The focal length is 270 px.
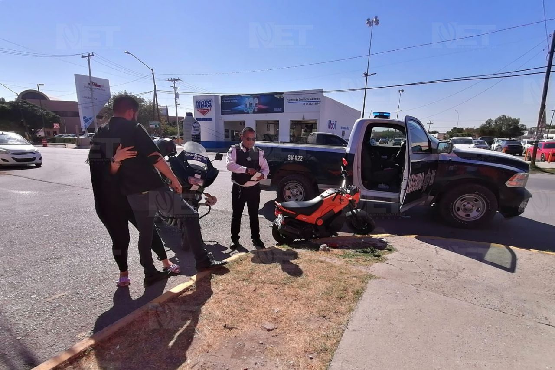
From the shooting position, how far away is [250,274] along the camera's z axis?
118 inches

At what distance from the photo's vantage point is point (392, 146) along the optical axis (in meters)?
6.82

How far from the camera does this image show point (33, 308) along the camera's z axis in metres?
2.57

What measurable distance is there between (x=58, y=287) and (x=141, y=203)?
1364mm

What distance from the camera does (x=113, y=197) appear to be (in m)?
2.68

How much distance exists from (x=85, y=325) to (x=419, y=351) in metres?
2.70

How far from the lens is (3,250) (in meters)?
3.79

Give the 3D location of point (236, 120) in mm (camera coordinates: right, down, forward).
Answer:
(-4610, -7297, 31203)

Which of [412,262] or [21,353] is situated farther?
[412,262]

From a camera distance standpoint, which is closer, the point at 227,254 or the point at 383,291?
the point at 383,291

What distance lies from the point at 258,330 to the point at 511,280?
2.81m

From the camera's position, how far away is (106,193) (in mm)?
2662

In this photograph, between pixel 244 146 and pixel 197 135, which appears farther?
pixel 197 135

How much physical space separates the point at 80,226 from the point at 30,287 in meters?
2.14

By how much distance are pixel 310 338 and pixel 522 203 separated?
4.87 metres

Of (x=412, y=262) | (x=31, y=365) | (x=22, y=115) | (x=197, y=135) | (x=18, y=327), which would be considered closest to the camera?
(x=31, y=365)

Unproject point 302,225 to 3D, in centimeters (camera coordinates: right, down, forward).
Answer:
(38, 60, 409)

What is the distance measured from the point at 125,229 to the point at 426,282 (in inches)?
127

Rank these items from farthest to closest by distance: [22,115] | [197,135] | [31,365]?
[22,115] → [197,135] → [31,365]

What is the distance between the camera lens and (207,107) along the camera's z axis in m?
31.7

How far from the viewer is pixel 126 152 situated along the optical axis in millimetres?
2539

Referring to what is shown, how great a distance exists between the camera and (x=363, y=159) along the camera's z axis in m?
5.85

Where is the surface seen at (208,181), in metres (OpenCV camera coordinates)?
(-1.05, -0.06, 4.16)
